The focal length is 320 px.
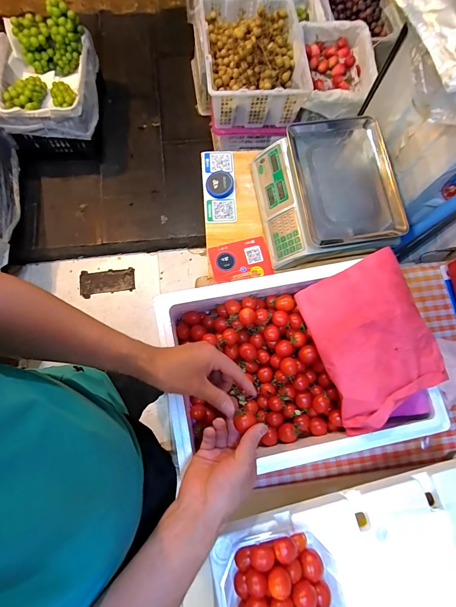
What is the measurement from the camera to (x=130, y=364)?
1.267ft

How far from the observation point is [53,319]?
1.175ft

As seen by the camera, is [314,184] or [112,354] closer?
[112,354]

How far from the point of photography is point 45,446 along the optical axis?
0.28m

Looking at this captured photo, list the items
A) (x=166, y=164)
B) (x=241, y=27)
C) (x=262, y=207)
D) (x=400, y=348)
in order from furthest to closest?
1. (x=166, y=164)
2. (x=241, y=27)
3. (x=262, y=207)
4. (x=400, y=348)

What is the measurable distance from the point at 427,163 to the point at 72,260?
1489 mm

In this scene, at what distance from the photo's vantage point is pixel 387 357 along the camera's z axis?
487 mm

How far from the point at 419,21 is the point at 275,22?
97.2cm

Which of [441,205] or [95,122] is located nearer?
[441,205]

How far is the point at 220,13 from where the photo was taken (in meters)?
1.25

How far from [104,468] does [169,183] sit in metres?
1.50

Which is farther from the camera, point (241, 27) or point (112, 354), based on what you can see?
point (241, 27)

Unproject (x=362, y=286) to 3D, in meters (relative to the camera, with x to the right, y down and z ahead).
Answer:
(0.218, -0.028, 0.512)

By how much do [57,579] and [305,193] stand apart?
0.81 m

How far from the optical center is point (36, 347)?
0.36m

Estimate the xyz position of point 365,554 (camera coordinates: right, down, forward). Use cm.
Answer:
(18.2, 33.4, 41.9)

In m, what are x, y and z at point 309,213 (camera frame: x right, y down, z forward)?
(0.200, -0.224, 0.781)

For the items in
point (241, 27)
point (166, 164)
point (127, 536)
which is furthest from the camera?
point (166, 164)

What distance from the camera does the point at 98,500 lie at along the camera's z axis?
12.60 inches

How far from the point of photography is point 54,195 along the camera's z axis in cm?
153.1

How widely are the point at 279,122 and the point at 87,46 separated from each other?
102.5cm

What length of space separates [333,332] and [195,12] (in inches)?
65.07

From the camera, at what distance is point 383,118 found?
2.751ft
